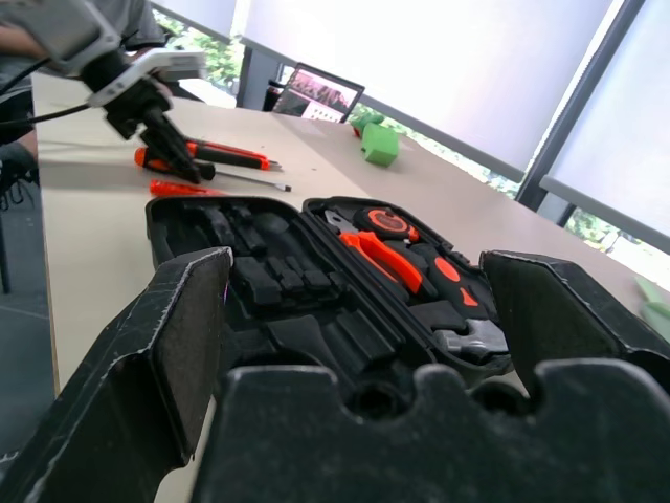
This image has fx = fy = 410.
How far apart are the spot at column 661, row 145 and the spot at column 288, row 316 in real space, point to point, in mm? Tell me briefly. My estimate is 786 mm.
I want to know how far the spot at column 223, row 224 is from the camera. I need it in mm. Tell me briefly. I'd say 352 mm.
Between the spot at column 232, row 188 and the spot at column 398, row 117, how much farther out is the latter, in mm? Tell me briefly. Estimated 544 mm.
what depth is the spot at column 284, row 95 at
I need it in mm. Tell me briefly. Its depth is about 1255 mm.
